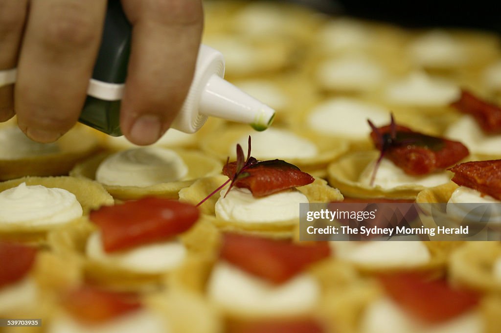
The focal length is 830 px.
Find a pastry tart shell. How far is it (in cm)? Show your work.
Pixel: (245, 227)
Endpoints: (179, 198), (341, 200)
Size in pixels = √((341 - 179)² + (200 - 198)²) = 162 px
Physical size ≈ 5.3 cm
Distance from the camera = focal length · physical size / size in pixels = 830 · 5.3 / 162 = 27.2 cm
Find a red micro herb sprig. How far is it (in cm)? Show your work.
Pixel: (386, 143)
Endpoints: (371, 186), (393, 113)
Size in pixels = √((393 - 371)² + (186 - 113)²) = 76 px
Physical size ≈ 2.6 cm
Distance from the camera = focal length · physical size / size in pixels = 830 · 2.6 / 76 = 28.4 cm
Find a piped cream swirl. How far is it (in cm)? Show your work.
Pixel: (142, 167)
Endpoints: (96, 171), (185, 164)
Size in pixels = √((185 - 96)² + (171 - 164)²) = 89 px
Physical size ≈ 3.1 cm
Distance from the camera = focal length · physical size / size in pixels = 830 · 3.1 / 89 = 28.9 cm
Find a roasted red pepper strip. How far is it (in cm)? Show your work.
Pixel: (270, 256)
Endpoints: (220, 252), (328, 256)
Size in pixels = √((328 - 220)² + (256 - 252)²) = 108 px
Physical size ≈ 2.8 cm
Distance from the camera = focal length · physical size / size in pixels = 830 · 2.8 / 108 = 21.5 cm
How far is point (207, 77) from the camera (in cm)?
24.4
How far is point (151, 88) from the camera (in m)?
0.229
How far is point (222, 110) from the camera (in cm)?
24.6
